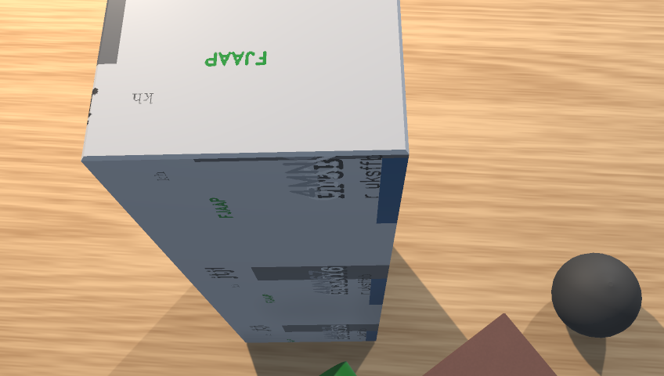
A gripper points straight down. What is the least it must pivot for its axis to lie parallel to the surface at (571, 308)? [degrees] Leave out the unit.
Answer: 28
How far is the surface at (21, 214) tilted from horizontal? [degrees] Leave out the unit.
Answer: 0
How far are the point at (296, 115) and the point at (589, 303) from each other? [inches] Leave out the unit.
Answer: 9
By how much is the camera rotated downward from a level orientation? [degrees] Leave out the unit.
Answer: 67
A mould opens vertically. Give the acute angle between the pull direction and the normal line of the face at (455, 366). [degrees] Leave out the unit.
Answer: 0
